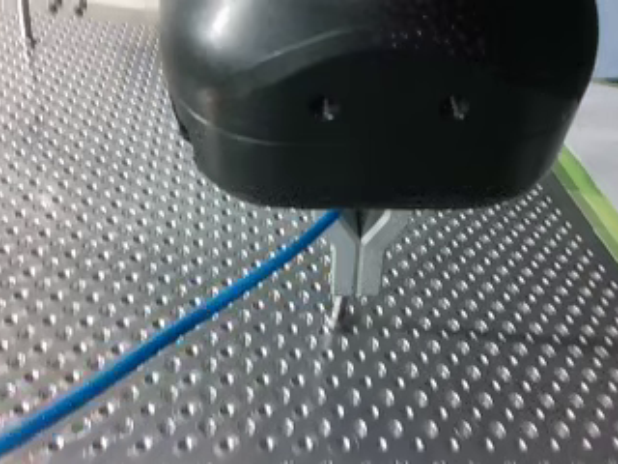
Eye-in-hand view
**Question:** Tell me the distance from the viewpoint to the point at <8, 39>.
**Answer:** 63.9 cm

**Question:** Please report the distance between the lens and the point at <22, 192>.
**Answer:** 43.0 cm

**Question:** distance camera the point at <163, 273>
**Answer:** 38.3 cm

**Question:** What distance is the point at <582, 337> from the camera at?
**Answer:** 40.1 cm

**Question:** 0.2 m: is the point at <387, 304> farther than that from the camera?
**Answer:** Yes

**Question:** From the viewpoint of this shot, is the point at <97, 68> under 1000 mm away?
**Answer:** Yes

